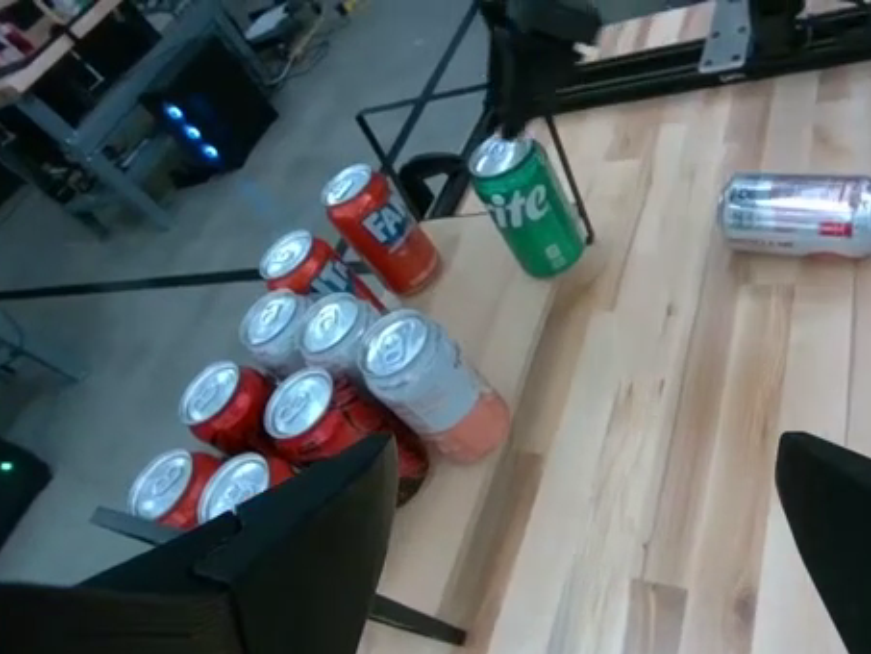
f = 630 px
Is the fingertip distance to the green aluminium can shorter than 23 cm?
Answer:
Nope.
